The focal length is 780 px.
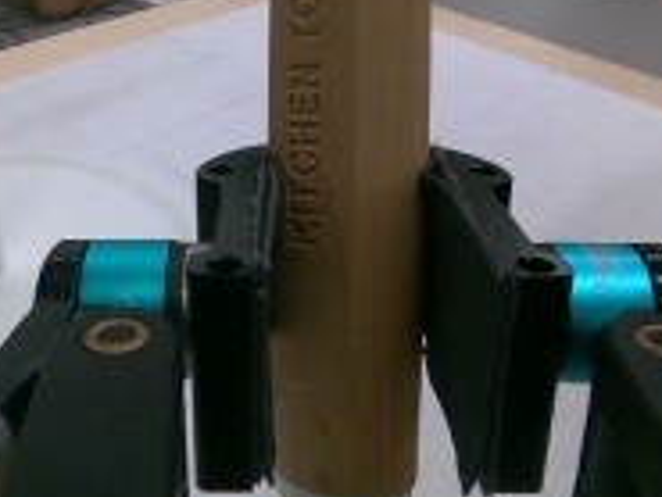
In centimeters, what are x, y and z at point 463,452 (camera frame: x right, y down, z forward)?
(1.4, 2.2, 8.8)

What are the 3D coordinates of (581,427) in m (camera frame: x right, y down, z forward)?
(0.100, 0.071, 0.328)

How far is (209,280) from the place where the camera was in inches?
2.94

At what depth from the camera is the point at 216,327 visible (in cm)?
7.6

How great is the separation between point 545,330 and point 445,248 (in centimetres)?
1.8

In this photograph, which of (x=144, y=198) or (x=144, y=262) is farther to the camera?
(x=144, y=198)

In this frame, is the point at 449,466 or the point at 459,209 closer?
the point at 459,209

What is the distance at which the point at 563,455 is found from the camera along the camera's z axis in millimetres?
316

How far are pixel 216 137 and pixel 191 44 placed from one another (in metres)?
0.153

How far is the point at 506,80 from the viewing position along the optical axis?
0.608m

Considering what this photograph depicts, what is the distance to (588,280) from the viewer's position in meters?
0.084

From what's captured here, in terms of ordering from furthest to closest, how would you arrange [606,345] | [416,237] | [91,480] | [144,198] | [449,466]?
[144,198] → [449,466] → [416,237] → [606,345] → [91,480]

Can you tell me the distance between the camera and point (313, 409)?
99mm

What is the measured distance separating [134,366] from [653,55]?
8.910ft

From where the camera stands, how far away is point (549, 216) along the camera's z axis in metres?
0.455

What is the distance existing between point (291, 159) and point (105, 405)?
0.044m

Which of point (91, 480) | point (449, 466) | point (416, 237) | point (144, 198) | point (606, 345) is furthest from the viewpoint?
point (144, 198)

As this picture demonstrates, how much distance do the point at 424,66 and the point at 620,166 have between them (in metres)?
0.449

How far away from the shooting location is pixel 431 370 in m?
0.099

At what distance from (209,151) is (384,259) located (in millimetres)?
391

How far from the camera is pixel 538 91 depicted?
0.597m

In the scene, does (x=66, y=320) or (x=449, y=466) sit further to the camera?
(x=449, y=466)

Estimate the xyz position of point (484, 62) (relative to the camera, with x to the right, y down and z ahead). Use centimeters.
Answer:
(12.4, -15.1, 63.0)
